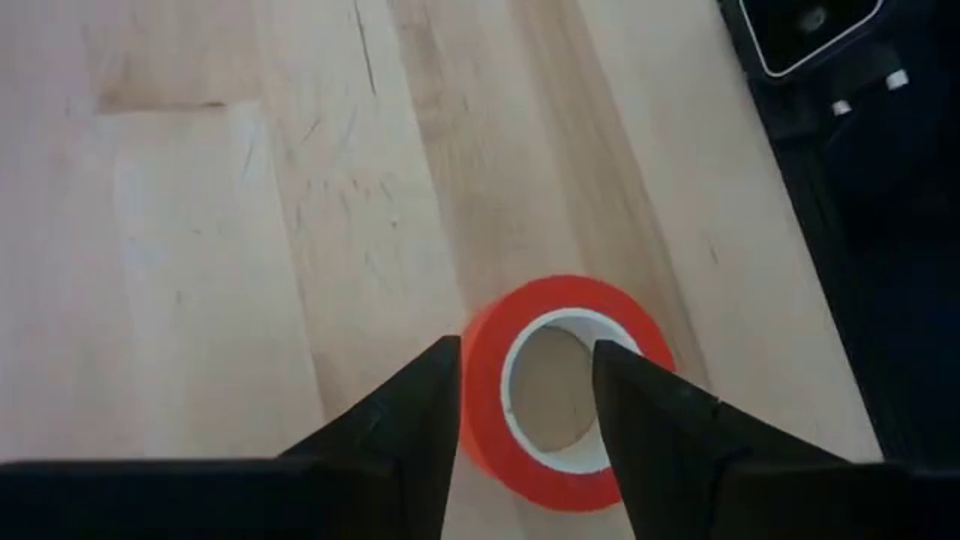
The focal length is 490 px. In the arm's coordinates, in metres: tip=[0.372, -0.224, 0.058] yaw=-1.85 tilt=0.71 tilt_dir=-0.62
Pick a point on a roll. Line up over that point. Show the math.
Roll: pixel (563, 392)
Spot straight below the gripper: (505, 368)
Offset right in the image: about 0.026 m
Offset up in the image: about -0.004 m
Image right, in the arm's axes = (cos(yaw), sin(yaw)) = (cos(-1.85), sin(-1.85)) = (-0.276, -0.961)
Image up, in the arm's axes = (-sin(yaw), cos(yaw)) = (0.961, -0.276)
Move = offset right * image right + offset up * image up = 0.026 * (-0.276, -0.961) + (-0.004) * (0.961, -0.276) = (-0.011, -0.024) m
New position = tip + move = (0.372, -0.224) + (-0.011, -0.024) = (0.361, -0.248) m
Length of the move = sqrt((-0.011)^2 + (-0.024)^2) = 0.026 m
Already lined up (within 0.02 m)? 0.026 >= 0.02, so no
